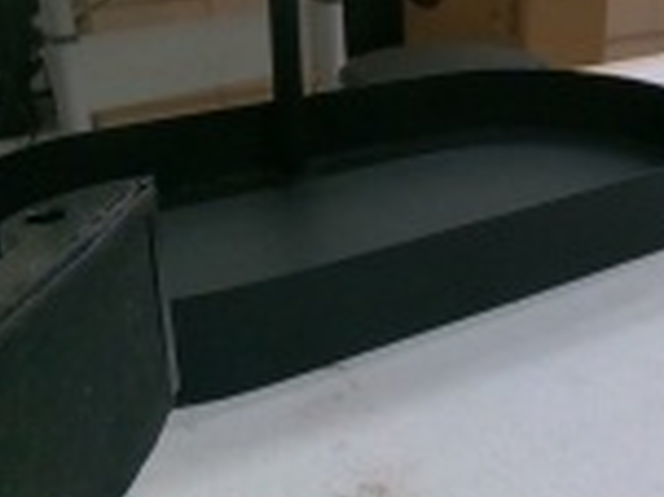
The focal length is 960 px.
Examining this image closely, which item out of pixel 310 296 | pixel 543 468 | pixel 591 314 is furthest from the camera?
pixel 591 314

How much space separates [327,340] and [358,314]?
0.42 inches

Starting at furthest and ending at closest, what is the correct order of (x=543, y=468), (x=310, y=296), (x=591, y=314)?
1. (x=591, y=314)
2. (x=310, y=296)
3. (x=543, y=468)

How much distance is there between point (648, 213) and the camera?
30.1 centimetres

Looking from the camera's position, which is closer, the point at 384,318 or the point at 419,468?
the point at 419,468

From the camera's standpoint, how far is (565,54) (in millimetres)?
2296

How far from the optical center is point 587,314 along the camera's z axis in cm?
27.6

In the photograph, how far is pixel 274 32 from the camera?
0.371 meters

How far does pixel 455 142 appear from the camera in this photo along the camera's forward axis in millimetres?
423

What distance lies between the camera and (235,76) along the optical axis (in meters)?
2.044

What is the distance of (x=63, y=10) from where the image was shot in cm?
173.5

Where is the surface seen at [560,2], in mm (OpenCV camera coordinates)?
(554, -596, 2221)

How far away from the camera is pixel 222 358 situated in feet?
0.814

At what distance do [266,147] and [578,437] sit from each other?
0.210 metres

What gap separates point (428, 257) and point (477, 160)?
15.4cm

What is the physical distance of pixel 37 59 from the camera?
2541mm

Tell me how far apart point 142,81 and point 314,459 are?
176.9cm

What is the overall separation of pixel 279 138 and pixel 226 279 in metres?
0.093

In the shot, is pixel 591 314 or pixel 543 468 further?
pixel 591 314

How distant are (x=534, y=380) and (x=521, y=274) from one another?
0.046 meters

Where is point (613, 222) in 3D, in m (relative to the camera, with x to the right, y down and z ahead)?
(0.090, -0.008, 0.294)

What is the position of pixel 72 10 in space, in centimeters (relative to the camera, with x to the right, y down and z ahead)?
(-44.7, -42.0, 174.0)
